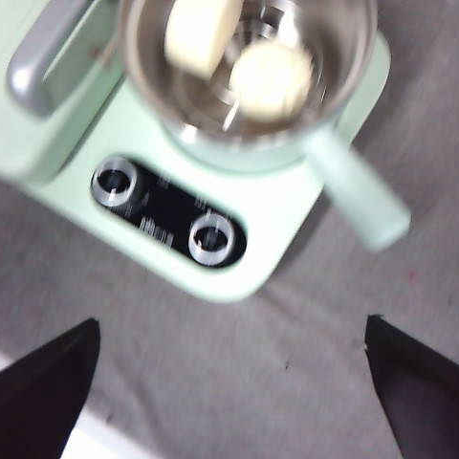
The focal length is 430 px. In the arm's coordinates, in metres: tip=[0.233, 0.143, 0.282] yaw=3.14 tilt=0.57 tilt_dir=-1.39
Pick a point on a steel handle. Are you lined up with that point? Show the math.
Steel handle: pixel (59, 18)
Going straight down, the gripper lands at: (264, 316)
Gap right in the image: about -0.129 m
Gap up in the image: about 0.193 m
Image right, in the arm's axes = (cos(yaw), sin(yaw)) = (cos(3.14), sin(3.14)) = (-1.000, 0.002)
Image up, in the arm's axes = (-sin(yaw), cos(yaw)) = (-0.002, -1.000)
Move = gap right * image right + gap up * image up = -0.129 * (-1.000, 0.002) + 0.193 * (-0.002, -1.000) = (0.129, -0.193) m
Goal = tip + move = (0.233, 0.143) + (0.129, -0.193) = (0.362, -0.050) m
Distance to move = sqrt(0.129^2 + (-0.193)^2) = 0.232 m
Lined up (within 0.02 m)? 0.232 >= 0.02, so no
